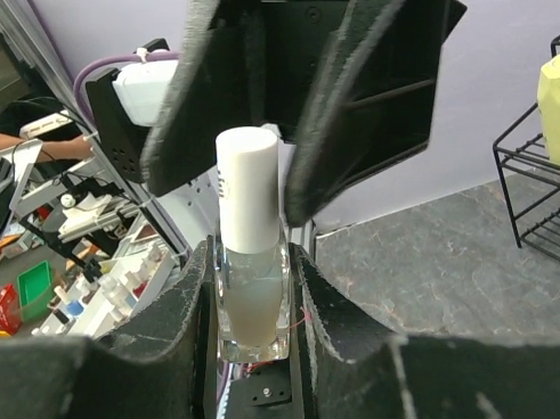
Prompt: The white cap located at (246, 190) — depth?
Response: 10.9 centimetres

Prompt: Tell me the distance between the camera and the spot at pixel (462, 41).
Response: 70.5 centimetres

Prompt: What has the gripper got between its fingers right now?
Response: A small clear bottle with a white cap

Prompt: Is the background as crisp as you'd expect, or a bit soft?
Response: A bit soft and grainy

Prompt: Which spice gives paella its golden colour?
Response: Saffron

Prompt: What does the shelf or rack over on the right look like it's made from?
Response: It appears to be made of black metal wire.

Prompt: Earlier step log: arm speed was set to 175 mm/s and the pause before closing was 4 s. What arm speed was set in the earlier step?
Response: The arm speed was set to 175 mm/s.

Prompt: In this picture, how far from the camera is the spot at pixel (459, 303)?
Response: 60.1 centimetres

